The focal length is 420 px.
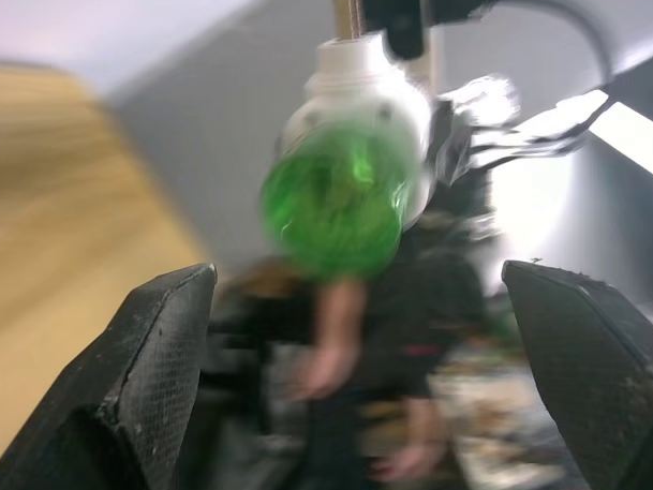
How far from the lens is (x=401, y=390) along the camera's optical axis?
2.997 ft

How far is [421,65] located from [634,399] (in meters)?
0.210

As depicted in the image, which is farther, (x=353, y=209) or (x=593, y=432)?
(x=353, y=209)

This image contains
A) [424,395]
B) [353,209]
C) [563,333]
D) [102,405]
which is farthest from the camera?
[424,395]

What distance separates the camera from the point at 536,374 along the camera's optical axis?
91mm

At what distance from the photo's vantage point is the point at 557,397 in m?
0.082

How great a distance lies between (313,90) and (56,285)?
0.829ft

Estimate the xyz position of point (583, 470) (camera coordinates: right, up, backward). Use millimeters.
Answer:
(45, -40, -74)

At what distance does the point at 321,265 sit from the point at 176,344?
0.069 m

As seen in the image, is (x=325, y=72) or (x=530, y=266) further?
(x=325, y=72)

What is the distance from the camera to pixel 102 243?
1.225 feet

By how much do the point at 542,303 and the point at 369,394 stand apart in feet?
2.924

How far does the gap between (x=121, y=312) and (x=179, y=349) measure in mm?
13

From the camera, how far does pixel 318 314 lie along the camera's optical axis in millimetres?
922

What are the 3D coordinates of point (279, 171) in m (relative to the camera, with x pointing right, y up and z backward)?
(-0.016, 0.024, -0.139)

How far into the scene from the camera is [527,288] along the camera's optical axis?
0.307 ft

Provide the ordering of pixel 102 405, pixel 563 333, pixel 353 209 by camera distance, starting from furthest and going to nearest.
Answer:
pixel 353 209
pixel 563 333
pixel 102 405

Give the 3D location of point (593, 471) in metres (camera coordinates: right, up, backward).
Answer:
(0.045, -0.038, -0.070)

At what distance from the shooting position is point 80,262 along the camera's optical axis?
33.9 centimetres

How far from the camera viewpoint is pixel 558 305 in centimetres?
8.1

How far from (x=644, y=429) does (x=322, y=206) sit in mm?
96

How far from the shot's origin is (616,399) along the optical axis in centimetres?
6.5

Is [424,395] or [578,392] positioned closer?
[578,392]
